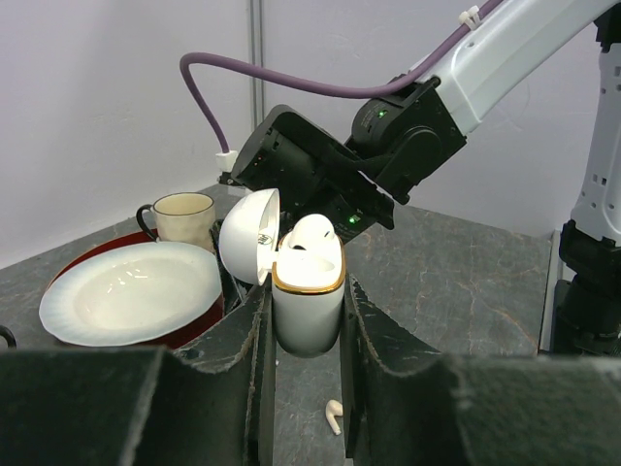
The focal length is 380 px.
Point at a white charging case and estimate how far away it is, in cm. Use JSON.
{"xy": [309, 274], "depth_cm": 11.3}
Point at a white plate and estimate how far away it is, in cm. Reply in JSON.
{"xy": [130, 295], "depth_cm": 48.6}
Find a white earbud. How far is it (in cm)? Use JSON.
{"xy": [313, 230], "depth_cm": 13.3}
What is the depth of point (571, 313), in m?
0.470
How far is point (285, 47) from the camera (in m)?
0.888
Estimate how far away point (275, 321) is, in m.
0.116
